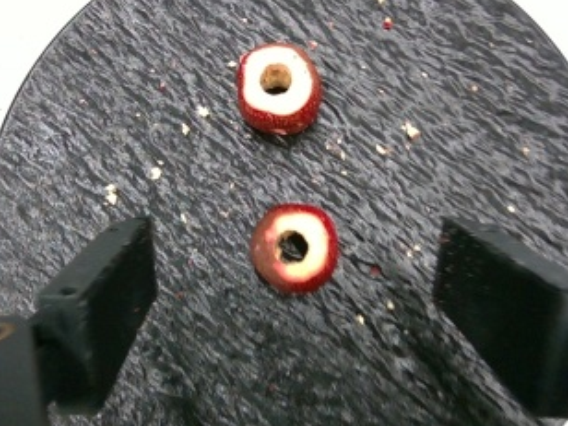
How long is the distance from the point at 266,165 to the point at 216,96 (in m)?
0.033

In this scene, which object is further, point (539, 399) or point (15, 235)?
point (15, 235)

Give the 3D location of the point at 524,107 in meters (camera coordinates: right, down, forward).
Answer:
(0.080, -0.035, 0.138)

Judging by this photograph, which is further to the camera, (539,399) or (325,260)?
(325,260)

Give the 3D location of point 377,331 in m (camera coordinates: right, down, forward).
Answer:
(0.031, 0.039, 0.135)

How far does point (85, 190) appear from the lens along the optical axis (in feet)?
0.473

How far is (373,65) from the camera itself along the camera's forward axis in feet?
0.489

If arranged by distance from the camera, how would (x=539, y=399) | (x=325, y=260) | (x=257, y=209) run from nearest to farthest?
(x=539, y=399), (x=325, y=260), (x=257, y=209)

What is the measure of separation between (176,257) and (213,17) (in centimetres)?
9.3

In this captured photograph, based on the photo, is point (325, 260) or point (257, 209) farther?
point (257, 209)

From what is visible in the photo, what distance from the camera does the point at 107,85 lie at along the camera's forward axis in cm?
14.8

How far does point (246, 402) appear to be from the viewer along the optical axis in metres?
0.130

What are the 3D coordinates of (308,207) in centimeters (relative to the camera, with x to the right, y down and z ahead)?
(0.8, -0.2, 12.7)

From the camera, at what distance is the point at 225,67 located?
15.2 cm

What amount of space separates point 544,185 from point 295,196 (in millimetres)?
81

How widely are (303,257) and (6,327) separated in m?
0.085

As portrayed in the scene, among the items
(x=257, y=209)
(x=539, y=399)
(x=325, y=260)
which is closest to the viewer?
(x=539, y=399)

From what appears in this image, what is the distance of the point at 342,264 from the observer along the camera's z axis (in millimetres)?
141

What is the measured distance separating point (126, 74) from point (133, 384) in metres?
0.113

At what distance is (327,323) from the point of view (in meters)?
0.137

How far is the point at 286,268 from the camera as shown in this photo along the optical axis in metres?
0.125

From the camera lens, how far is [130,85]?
150 millimetres

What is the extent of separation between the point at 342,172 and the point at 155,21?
0.302 ft
